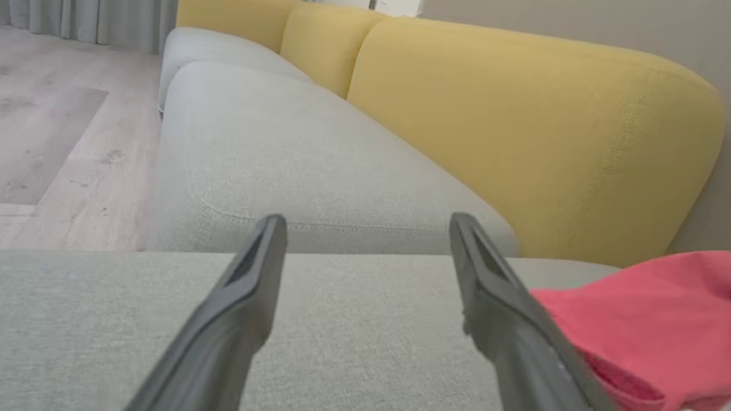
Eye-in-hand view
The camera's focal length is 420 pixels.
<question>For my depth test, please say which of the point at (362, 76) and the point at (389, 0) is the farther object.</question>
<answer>point at (389, 0)</answer>
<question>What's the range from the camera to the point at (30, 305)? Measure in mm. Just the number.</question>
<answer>236</answer>
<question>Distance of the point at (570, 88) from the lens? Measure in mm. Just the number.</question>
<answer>728</answer>
